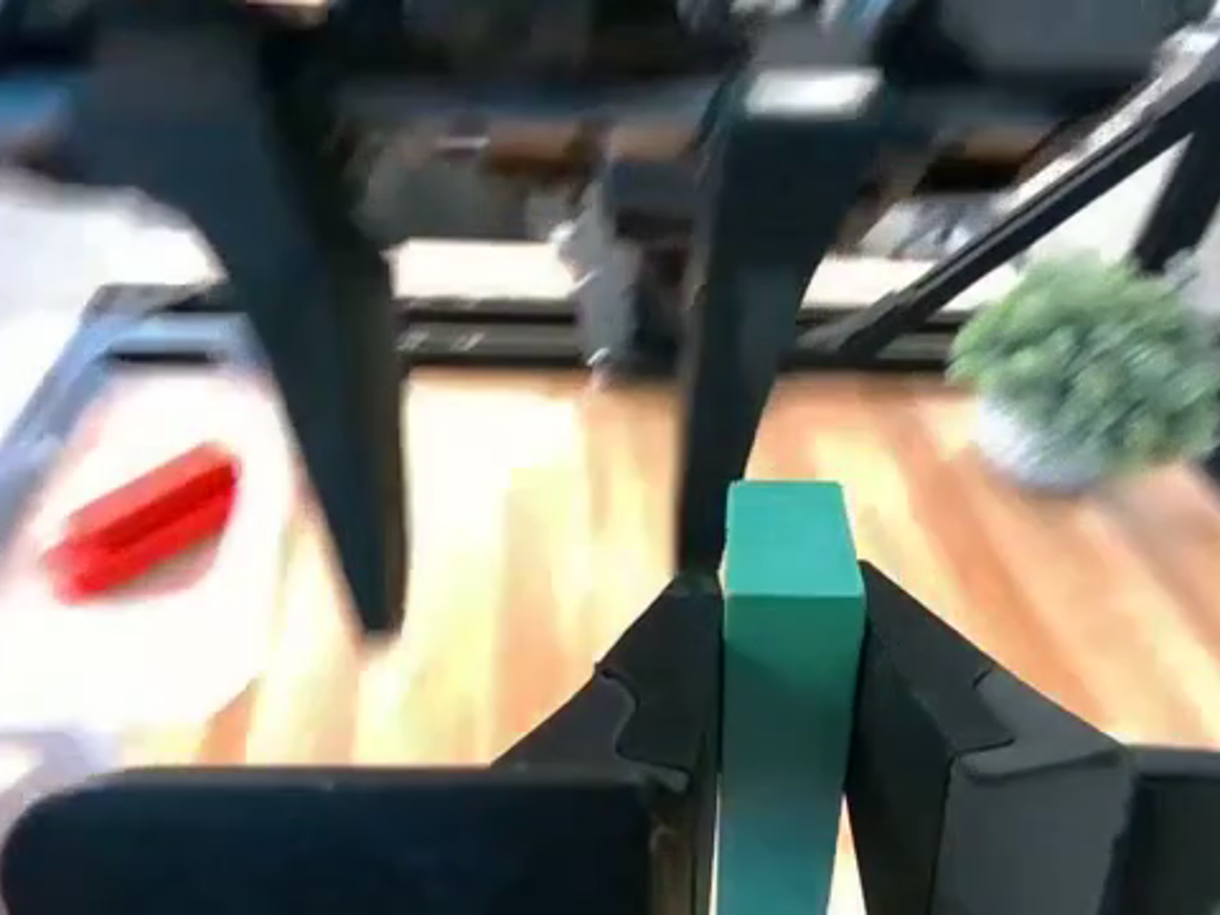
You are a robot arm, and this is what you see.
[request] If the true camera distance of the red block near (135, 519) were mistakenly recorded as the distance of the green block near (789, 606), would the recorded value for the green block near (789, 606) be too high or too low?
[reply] too high
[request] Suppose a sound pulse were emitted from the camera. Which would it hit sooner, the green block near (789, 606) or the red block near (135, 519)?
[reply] the green block
